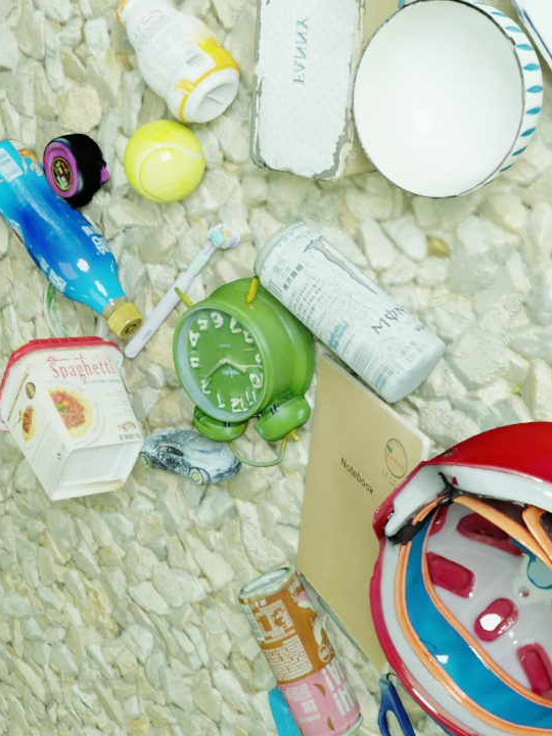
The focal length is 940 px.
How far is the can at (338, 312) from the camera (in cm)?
68.4
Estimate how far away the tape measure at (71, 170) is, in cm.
84.1
